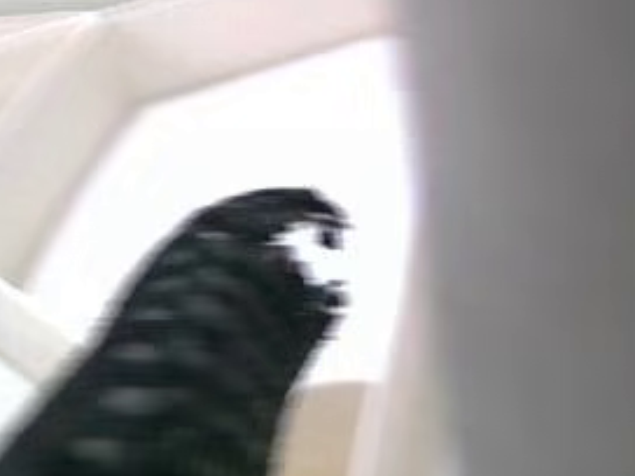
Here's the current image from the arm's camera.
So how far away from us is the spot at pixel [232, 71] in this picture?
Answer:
27.2cm
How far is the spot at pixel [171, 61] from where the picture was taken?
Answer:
27.4cm
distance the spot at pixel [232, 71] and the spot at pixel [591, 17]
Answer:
20.5cm
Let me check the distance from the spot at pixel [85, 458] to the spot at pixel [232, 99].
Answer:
20.0cm
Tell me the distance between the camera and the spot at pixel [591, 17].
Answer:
7.4cm
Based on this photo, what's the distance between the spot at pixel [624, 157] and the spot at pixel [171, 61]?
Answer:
21.0cm
